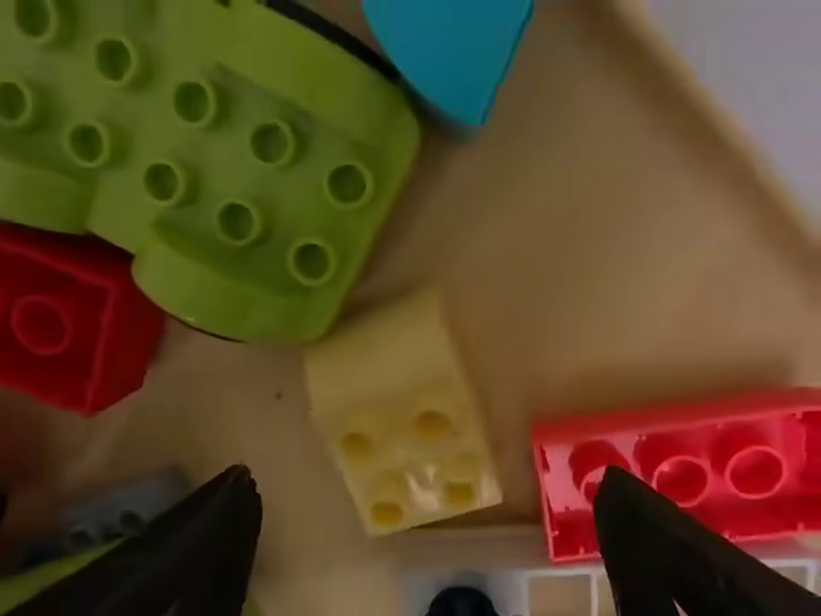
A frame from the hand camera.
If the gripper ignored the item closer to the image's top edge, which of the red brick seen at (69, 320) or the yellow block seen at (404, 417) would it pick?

The yellow block

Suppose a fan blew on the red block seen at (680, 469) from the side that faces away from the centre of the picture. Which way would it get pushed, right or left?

Left

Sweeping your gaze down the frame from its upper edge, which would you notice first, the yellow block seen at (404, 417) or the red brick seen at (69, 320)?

The red brick

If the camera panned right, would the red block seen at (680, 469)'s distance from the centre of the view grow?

No

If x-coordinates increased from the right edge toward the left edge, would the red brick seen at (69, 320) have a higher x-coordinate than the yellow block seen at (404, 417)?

Yes

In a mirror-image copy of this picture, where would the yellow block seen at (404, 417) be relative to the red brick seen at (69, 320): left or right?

Left

